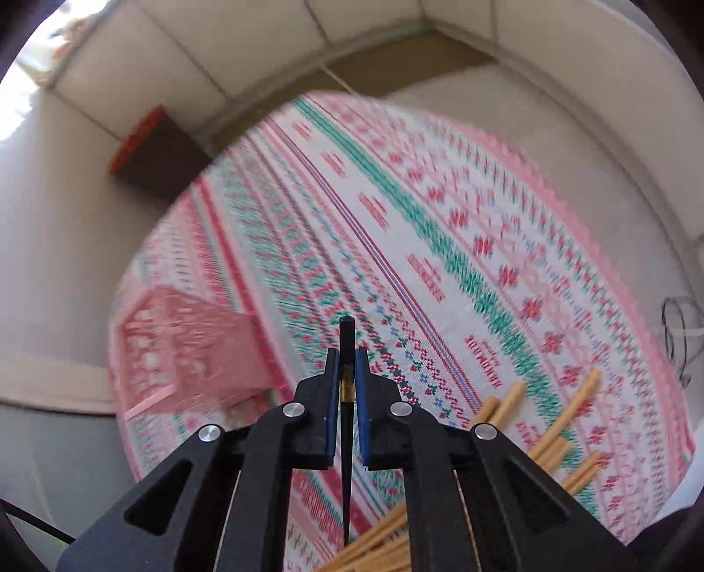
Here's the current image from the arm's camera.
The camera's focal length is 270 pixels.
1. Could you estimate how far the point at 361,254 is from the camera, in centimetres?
Around 20.1 centimetres
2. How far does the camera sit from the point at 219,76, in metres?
Around 0.620 metres
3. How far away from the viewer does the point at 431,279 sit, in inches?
Around 7.0 inches
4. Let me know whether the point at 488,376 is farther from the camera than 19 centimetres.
No
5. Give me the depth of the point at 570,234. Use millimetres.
Around 147 millimetres
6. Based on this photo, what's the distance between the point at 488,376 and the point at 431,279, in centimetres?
Around 7.5 centimetres
